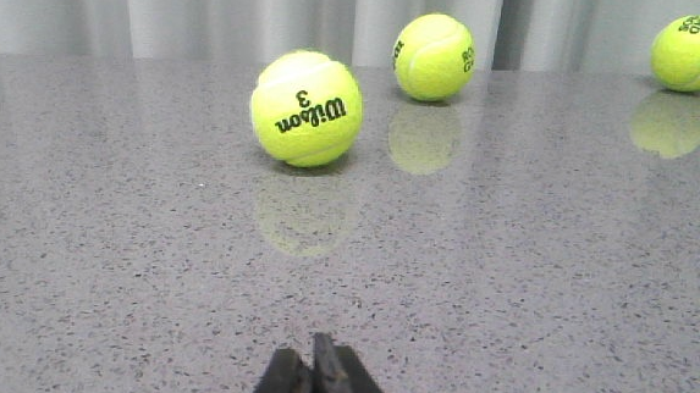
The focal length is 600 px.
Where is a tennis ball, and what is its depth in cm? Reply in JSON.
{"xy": [307, 101], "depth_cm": 34.2}
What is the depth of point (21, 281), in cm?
25.9
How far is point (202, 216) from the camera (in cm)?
31.5
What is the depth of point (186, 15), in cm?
62.6
